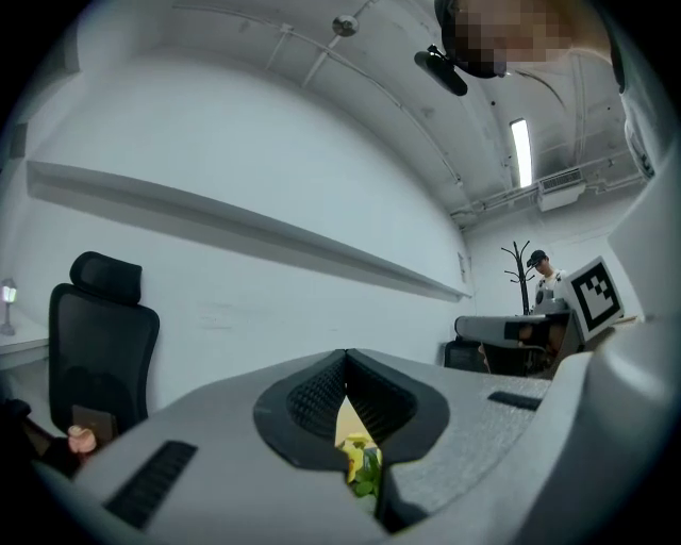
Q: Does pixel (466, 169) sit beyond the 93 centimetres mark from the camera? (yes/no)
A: yes
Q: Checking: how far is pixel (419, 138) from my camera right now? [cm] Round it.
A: ~157 centimetres
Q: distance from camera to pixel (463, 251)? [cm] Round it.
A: ~293 centimetres
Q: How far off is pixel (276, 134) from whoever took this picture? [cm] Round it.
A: ~78 centimetres
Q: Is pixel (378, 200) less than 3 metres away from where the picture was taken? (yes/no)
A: yes
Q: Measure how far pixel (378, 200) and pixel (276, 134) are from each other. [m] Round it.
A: ~0.90 metres
